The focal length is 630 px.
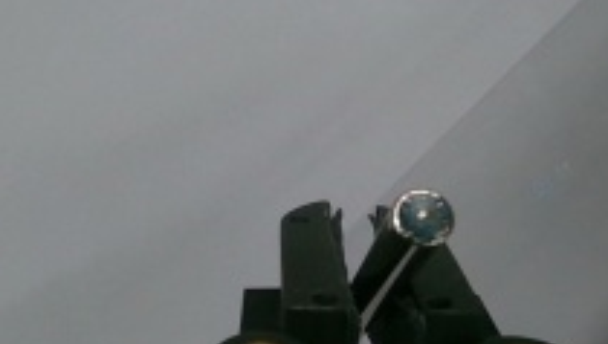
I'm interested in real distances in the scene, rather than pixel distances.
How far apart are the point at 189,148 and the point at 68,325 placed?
80 mm

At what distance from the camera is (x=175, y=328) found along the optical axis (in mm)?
200

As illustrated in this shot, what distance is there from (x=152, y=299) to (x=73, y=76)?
0.363 ft

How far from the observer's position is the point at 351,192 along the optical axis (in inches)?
9.08

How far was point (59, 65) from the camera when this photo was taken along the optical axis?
26.8 centimetres

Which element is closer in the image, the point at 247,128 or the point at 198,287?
the point at 198,287

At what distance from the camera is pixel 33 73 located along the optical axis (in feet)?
0.871

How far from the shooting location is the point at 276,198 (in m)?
0.229

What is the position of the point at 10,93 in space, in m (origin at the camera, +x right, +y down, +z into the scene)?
(-0.121, -0.032, 0.258)

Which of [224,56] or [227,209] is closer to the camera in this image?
[227,209]

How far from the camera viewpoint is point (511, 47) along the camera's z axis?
0.897 feet

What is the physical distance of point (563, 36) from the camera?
0.911 feet

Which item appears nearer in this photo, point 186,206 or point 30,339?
point 30,339

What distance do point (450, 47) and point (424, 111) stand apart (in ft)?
0.125

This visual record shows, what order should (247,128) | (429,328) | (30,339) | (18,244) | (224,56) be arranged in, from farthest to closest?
(224,56) → (247,128) → (18,244) → (30,339) → (429,328)

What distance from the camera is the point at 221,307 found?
204 millimetres

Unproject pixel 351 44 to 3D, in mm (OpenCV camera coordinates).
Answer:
(20, -54, 275)

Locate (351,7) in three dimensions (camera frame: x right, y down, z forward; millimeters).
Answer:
(21, -73, 289)

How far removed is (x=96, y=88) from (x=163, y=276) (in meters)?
0.094

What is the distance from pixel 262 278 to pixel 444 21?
0.480 feet

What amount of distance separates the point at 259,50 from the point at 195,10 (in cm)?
3.9

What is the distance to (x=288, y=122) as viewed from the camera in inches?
9.83

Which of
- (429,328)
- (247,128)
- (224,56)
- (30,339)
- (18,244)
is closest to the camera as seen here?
(429,328)
